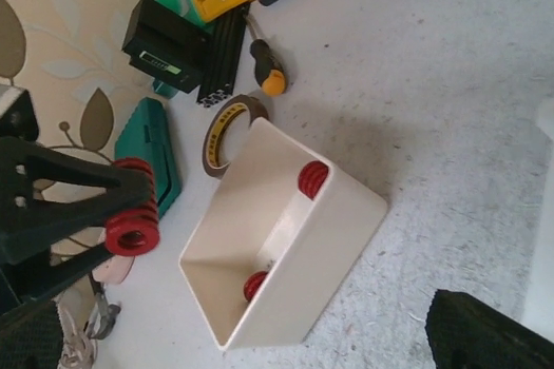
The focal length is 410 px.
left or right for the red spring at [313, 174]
right
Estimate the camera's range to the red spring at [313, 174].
approximately 31.2 cm
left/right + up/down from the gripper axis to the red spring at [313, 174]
right 5.7 cm, then down 6.7 cm
